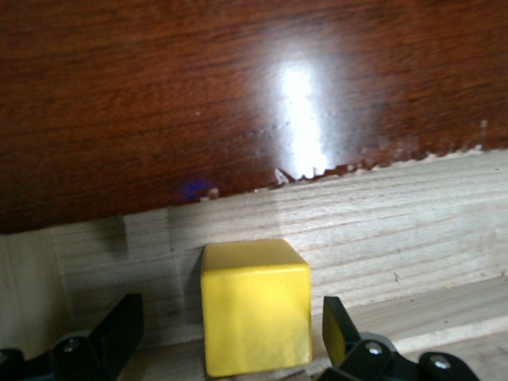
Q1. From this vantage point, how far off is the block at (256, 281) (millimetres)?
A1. Roughly 137 millimetres from the viewpoint.

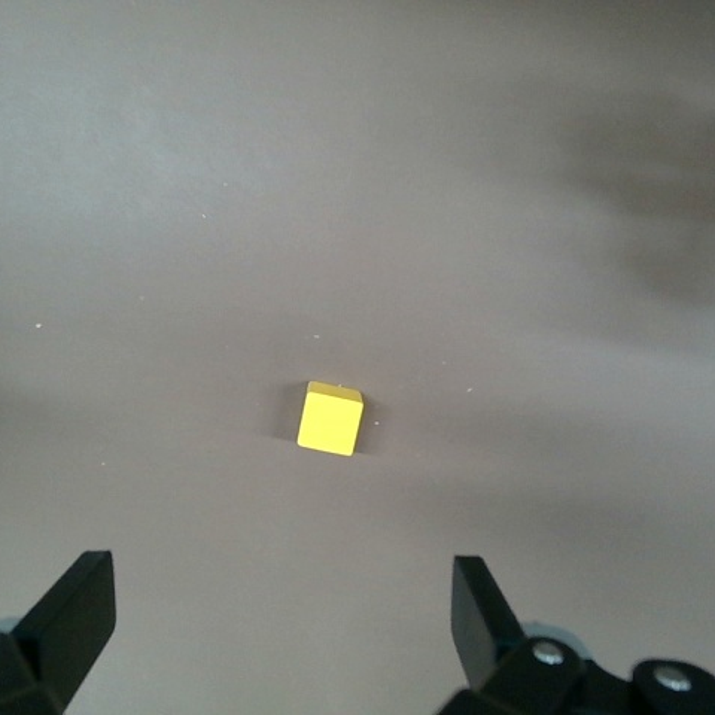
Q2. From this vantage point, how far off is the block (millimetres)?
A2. Roughly 502 millimetres from the viewpoint.

